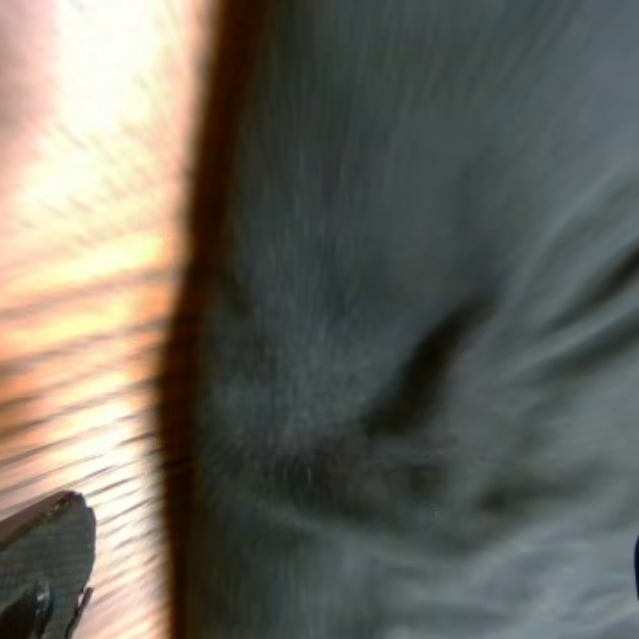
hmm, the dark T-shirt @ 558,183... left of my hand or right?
right
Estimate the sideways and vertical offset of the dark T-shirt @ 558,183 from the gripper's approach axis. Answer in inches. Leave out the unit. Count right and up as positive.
(2.2, 1.4)
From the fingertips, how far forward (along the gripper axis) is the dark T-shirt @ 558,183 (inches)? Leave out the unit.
3.9
